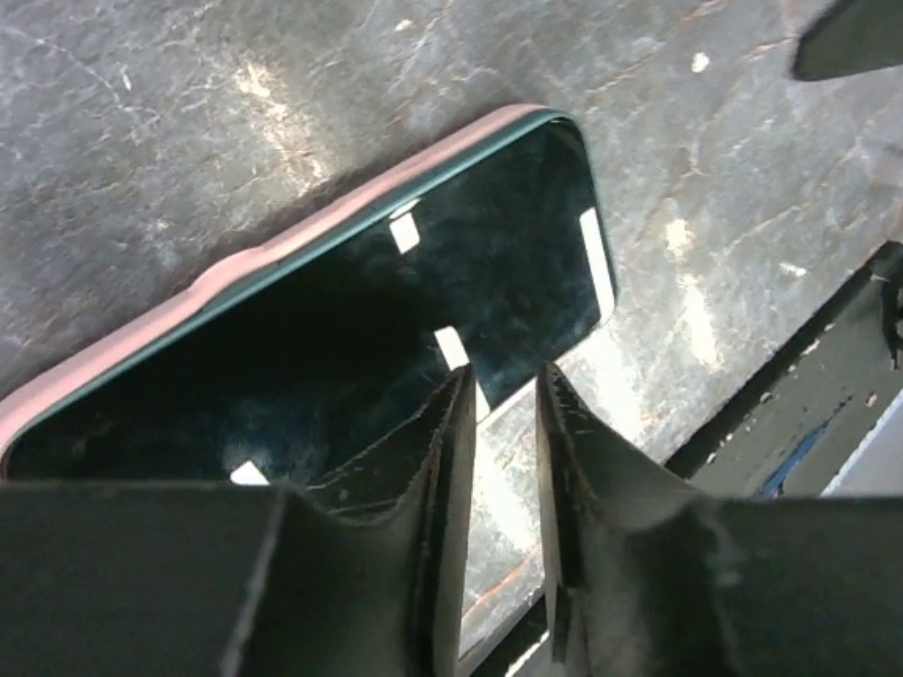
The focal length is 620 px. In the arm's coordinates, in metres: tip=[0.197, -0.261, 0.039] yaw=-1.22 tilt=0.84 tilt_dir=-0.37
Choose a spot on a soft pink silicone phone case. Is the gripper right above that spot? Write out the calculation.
Soft pink silicone phone case: at (43, 393)
Spot straight below the gripper: (464, 357)
Offset right in the picture ≈ -0.089 m
Offset up in the picture ≈ 0.013 m, after correcting for the viewing angle (in raw pixels, the point is below the landing spot)
Picture right, in the arm's axes = (cos(yaw), sin(yaw)) = (cos(-1.22), sin(-1.22)) = (0.344, -0.939)
Picture up, in the arm's axes = (-sin(yaw), cos(yaw)) = (0.939, 0.344)
Move = offset right · picture right + offset up · picture up = -0.089 · (0.344, -0.939) + 0.013 · (0.939, 0.344) = (-0.018, 0.088) m
Goal = tip + move = (0.197, -0.261) + (-0.018, 0.088) = (0.179, -0.173) m
Distance to move = √((-0.018)² + 0.088²) = 0.090 m
Lined up (within 0.02 m)? 0.090 ≥ 0.02, so no
